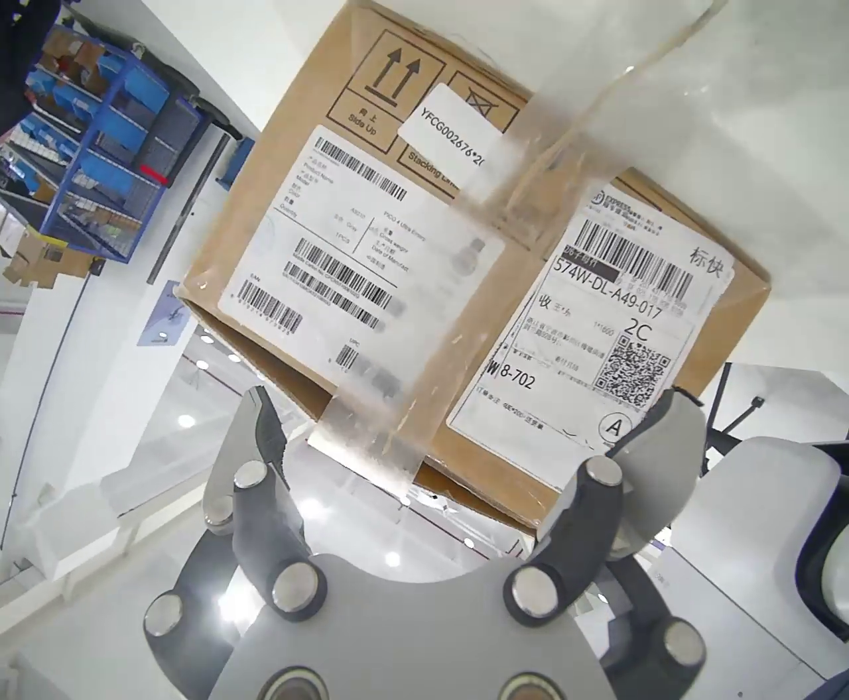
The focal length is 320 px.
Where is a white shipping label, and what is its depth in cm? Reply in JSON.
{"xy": [611, 317], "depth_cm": 14.1}
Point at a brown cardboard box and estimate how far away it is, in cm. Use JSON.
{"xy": [331, 91], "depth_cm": 13.8}
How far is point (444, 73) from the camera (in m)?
0.136
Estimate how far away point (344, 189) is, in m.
0.143
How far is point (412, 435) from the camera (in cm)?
15.3
